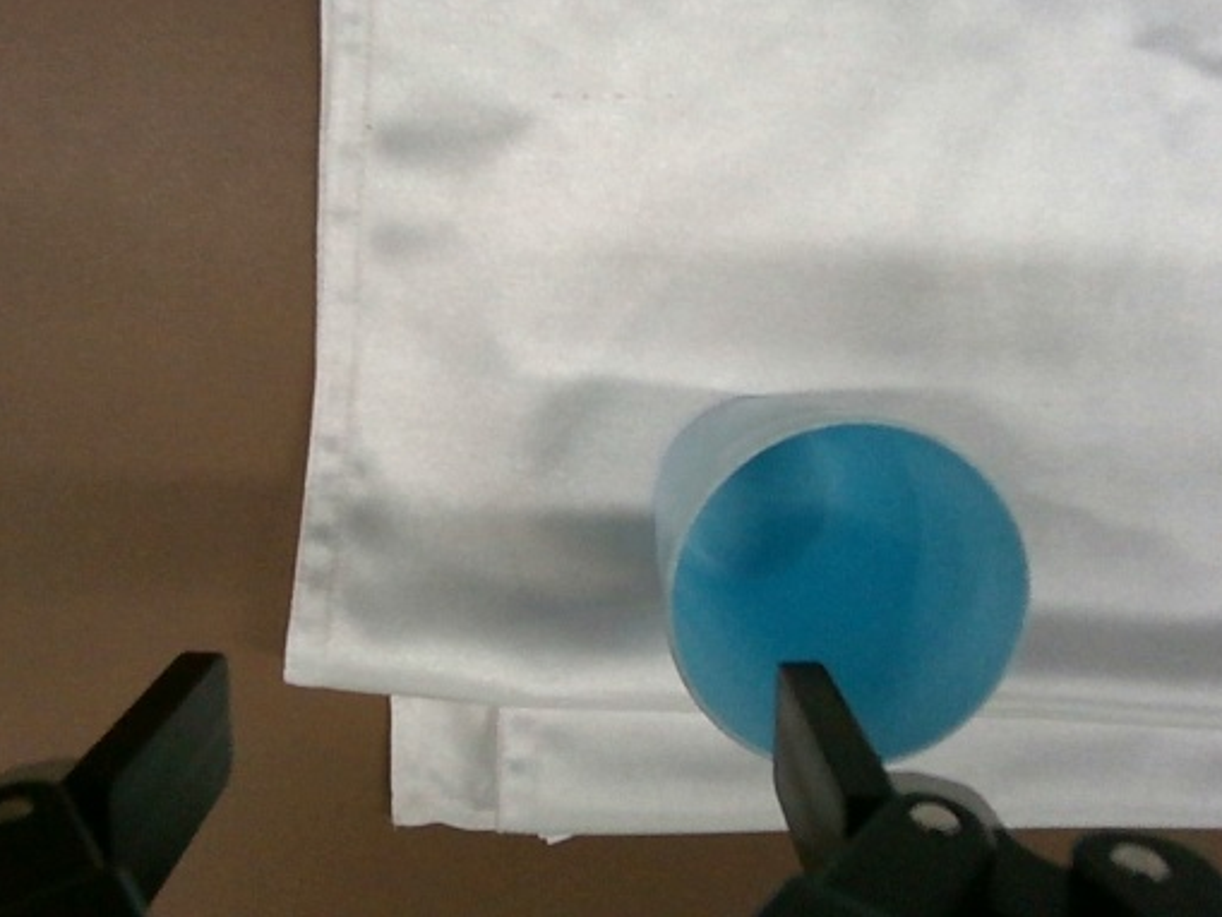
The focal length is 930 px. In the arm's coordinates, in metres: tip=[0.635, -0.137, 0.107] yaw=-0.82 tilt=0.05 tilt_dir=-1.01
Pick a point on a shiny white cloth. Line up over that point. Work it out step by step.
Shiny white cloth: at (887, 90)
Spot straight below the gripper: (508, 535)
Error right in the image ≈ 0.108 m
Error up in the image ≈ 0.123 m
Image right, in the arm's axes = (cos(yaw), sin(yaw)) = (cos(-0.82), sin(-0.82)) = (0.682, -0.731)
Image up, in the arm's axes = (-sin(yaw), cos(yaw)) = (0.731, 0.682)
Move = error right * image right + error up * image up = 0.108 * (0.682, -0.731) + 0.123 * (0.731, 0.682) = (0.164, 0.005) m
New position = tip + move = (0.635, -0.137) + (0.164, 0.005) = (0.799, -0.132) m
Distance to move = sqrt(0.164^2 + 0.005^2) = 0.164 m
Lined up to begin with (within 0.02 m)? 0.164 >= 0.02, so no
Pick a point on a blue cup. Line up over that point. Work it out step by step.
Blue cup: at (851, 546)
Spot straight below the gripper: (508, 535)
Error right in the image ≈ 0.098 m
Error up in the image ≈ -0.005 m
Image right, in the arm's axes = (cos(yaw), sin(yaw)) = (cos(-0.82), sin(-0.82)) = (0.682, -0.731)
Image up, in the arm's axes = (-sin(yaw), cos(yaw)) = (0.731, 0.682)
Move = error right * image right + error up * image up = 0.098 * (0.682, -0.731) + (-0.005) * (0.731, 0.682) = (0.063, -0.075) m
New position = tip + move = (0.635, -0.137) + (0.063, -0.075) = (0.698, -0.212) m
Distance to move = sqrt(0.063^2 + (-0.075)^2) = 0.098 m
Lined up to begin with (within 0.02 m)? 0.098 >= 0.02, so no
